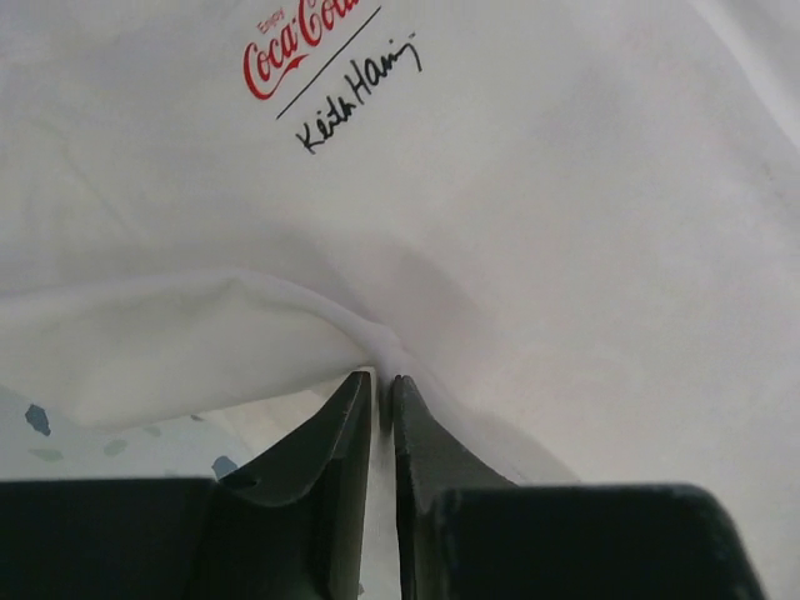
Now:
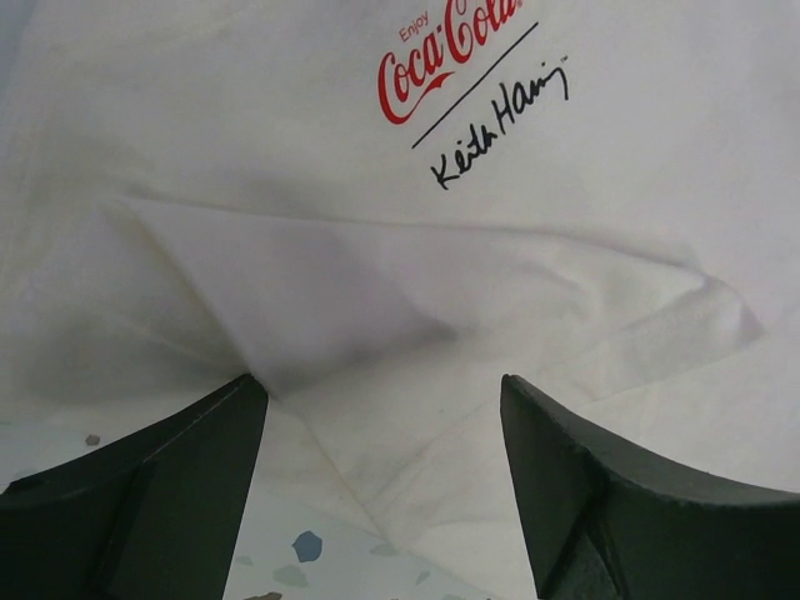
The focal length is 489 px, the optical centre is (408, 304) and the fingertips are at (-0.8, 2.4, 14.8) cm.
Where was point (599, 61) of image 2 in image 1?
[448, 35]
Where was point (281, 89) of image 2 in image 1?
[166, 77]
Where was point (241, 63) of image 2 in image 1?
[134, 59]
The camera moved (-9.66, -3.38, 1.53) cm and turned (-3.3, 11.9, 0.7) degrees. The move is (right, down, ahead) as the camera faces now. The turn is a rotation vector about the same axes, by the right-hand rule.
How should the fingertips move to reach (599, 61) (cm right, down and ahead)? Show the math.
In image 1: (448, 35)
Lens distortion: small
Corrected for the turn = (448, 35) rotated by (3.3, -11.9, -0.7) degrees = (342, -4)
Parallax in x = 342 - 599 = -257 px
Pixels from centre = 342 - 408 = -66 px
Depth = (focal length × move right - pixels from centre × move ahead) / parallax = (489 × (-9.66) - (-66) × 1.53) / (-257) = (-4723.74 - (-100.98)) / (-257) = -4622.76 / (-257) = 18.0 cm
Right of the camera = (x - centre x) × depth / focal length = (599 - 408) × 18.0 / 489 = 7.0 cm
Down from the camera = (y - centre y) × depth / focal length = (61 - 304) × 18.0 / 489 = -8.9 cm
From the fingertips = (right, down, depth) - fingertips = (7.0, -8.9, 18.0) - (-0.8, 2.4, 14.8) = (7.8, -11.3, 3.2) cm
Is that point where the fingertips would close? no
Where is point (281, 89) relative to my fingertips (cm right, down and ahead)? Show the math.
In image 1: (166, 77)
Lens distortion: small
Corrected for the turn = (166, 77) rotated by (3.3, -11.9, -0.7) degrees = (8, 10)
Parallax in x = 8 - 281 = -273 px
Pixels from centre = 8 - 408 = -400 px
Depth = (focal length × move right - pixels from centre × move ahead) / parallax = (489 × (-9.66) - (-400) × 1.53) / (-273) = (-4723.74 - (-612)) / (-273) = -4111.74 / (-273) = 15.1 cm
Right of the camera = (x - centre x) × depth / focal length = (281 - 408) × 15.1 / 489 = -3.9 cm
Down from the camera = (y - centre y) × depth / focal length = (89 - 304) × 15.1 / 489 = -6.6 cm
From the fingertips = (right, down, depth) - fingertips = (-3.9, -6.6, 15.1) - (-0.8, 2.4, 14.8) = (-3.1, -9.0, 0.3) cm
Is that point where the fingertips would close? no
